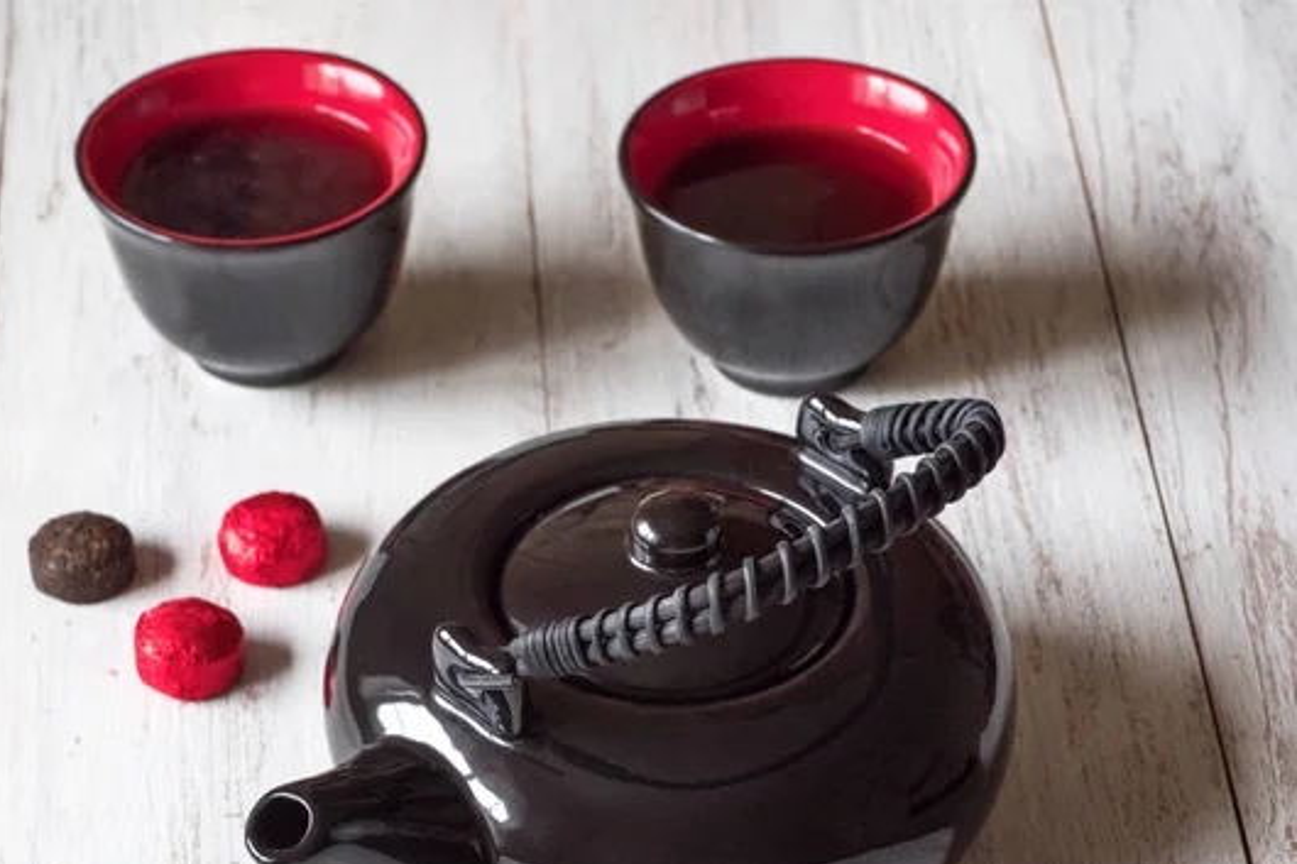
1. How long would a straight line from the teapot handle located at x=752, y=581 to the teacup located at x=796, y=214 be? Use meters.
I get 0.199 meters.
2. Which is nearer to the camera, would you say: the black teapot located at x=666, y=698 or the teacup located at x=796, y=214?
The black teapot, I think.
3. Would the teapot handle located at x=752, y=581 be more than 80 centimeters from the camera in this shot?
Nope.
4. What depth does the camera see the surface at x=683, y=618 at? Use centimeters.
55.9 centimeters, roughly.
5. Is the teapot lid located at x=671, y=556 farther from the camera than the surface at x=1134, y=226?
Nope.
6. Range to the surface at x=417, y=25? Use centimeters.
86.7 centimeters or so.
